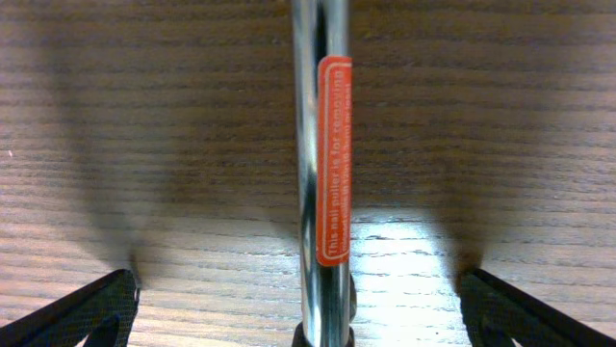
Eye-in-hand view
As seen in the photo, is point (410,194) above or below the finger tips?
above
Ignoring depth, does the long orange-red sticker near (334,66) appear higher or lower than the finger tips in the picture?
higher
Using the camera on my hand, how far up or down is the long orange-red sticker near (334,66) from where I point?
6.6 centimeters up
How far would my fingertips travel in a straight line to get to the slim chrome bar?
3.7 centimeters
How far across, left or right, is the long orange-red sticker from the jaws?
0.5 centimeters to the right
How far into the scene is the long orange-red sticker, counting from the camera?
5.0 centimeters
